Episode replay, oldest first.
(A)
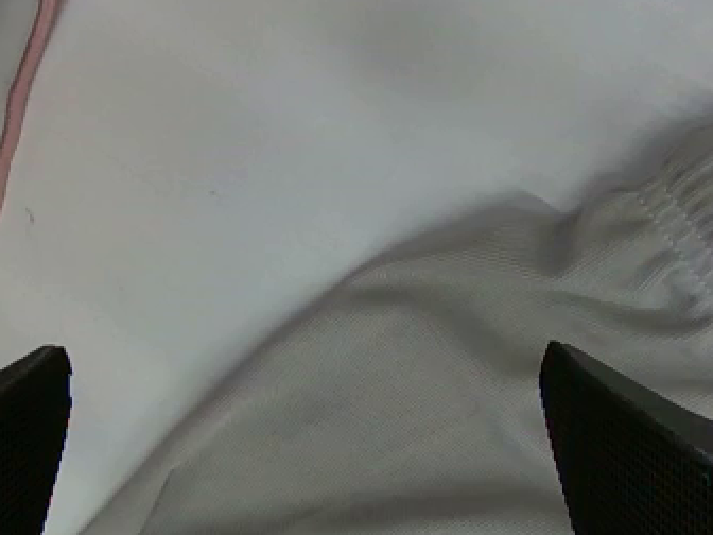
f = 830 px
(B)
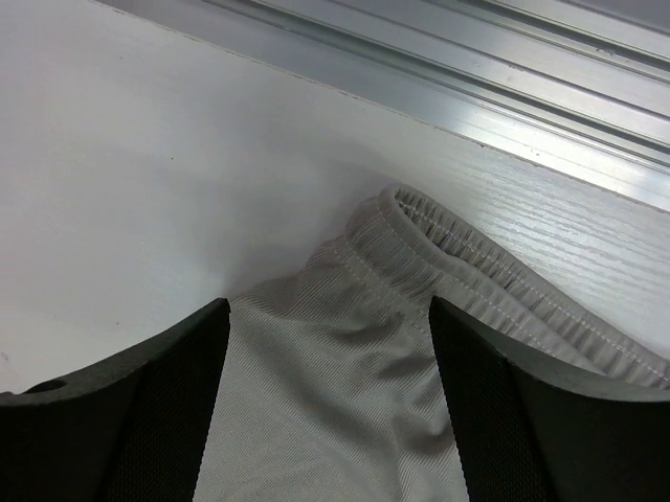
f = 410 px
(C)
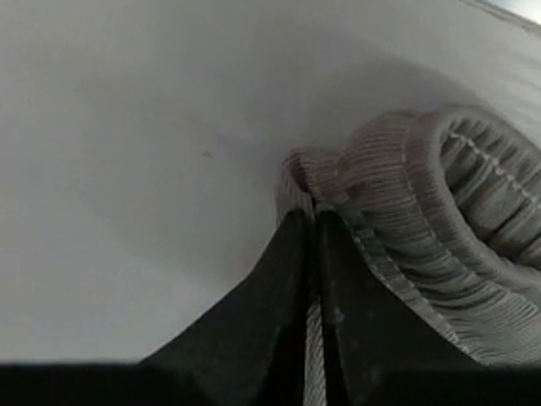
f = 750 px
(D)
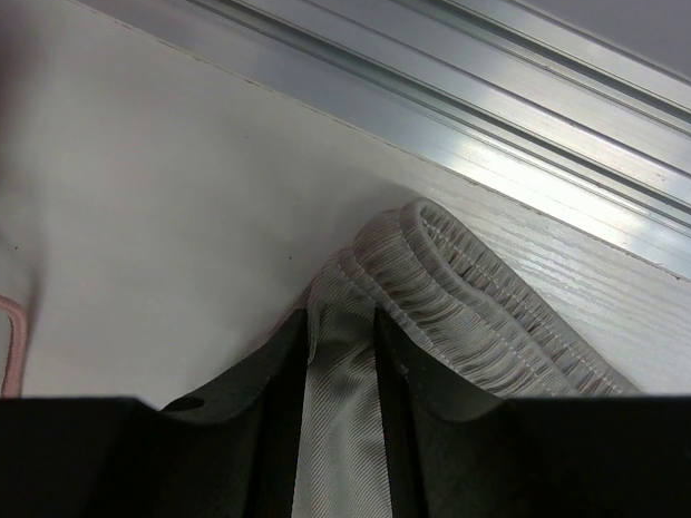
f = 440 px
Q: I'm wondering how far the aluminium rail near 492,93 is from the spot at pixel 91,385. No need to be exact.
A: About 18 cm
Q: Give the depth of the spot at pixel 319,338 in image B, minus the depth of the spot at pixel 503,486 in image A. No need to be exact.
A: -8 cm
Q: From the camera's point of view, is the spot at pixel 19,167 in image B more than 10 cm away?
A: Yes
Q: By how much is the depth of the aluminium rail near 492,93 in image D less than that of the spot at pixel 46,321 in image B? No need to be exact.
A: 6 cm
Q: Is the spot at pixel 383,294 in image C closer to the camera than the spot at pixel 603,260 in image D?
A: Yes
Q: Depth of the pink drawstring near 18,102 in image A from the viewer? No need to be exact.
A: About 28 cm
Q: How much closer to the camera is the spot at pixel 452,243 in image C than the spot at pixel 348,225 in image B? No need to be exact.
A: 3 cm
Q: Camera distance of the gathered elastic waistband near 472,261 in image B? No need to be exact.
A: About 16 cm
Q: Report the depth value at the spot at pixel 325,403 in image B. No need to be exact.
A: About 18 cm
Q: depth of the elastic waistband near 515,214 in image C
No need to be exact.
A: About 13 cm
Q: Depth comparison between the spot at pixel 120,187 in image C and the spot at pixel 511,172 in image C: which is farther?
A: The spot at pixel 120,187 in image C
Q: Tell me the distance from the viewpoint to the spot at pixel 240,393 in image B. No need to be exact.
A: About 19 cm
